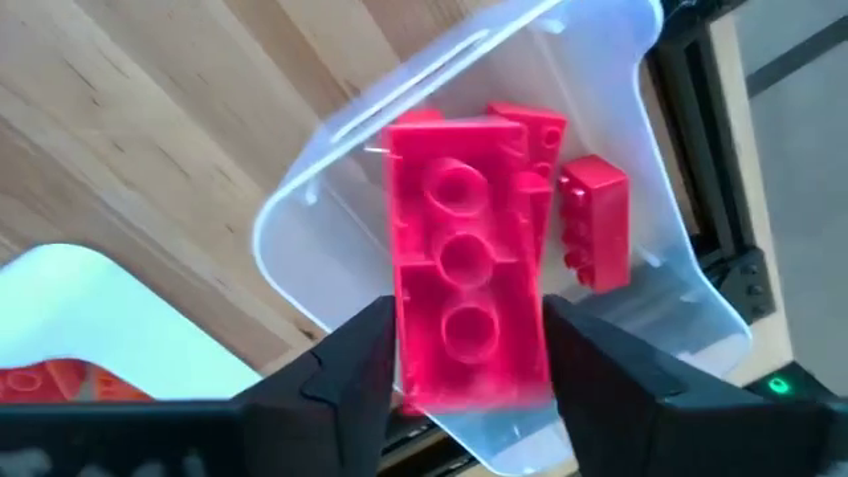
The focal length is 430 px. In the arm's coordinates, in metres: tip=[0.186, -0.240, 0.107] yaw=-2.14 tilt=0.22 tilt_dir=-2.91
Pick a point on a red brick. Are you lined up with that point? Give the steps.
Red brick: pixel (464, 312)
Where the gripper would land: (475, 313)
Error right in the image ≈ -0.005 m
Error up in the image ≈ 0.005 m
Image right, in the arm's axes = (cos(yaw), sin(yaw)) = (cos(-2.14), sin(-2.14)) = (-0.539, -0.842)
Image up, in the arm's axes = (-sin(yaw), cos(yaw)) = (0.842, -0.539)
Move = error right * image right + error up * image up = -0.005 * (-0.539, -0.842) + 0.005 * (0.842, -0.539) = (0.007, 0.002) m
Target = tip + move = (0.186, -0.240) + (0.007, 0.002) = (0.193, -0.238) m
Length of the move = sqrt(0.007^2 + 0.002^2) = 0.007 m
Lined up (within 0.02 m)? 0.007 < 0.02, so yes
